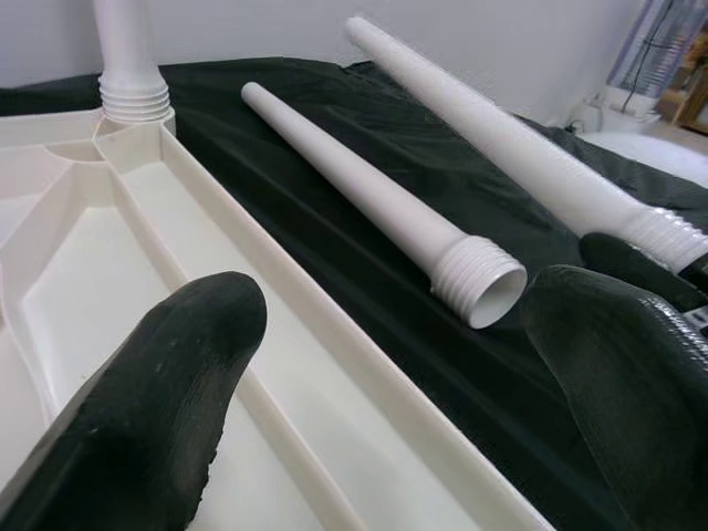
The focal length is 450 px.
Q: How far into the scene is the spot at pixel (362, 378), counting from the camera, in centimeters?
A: Around 18.9 centimeters
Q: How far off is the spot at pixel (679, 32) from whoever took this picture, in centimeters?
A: Around 110.1 centimeters
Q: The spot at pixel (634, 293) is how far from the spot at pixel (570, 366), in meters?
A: Around 0.018 meters
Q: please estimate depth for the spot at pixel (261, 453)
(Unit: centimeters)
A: Around 15.6 centimeters
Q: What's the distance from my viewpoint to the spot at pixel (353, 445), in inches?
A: Around 6.7 inches
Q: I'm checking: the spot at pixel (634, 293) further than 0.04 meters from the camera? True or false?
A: True
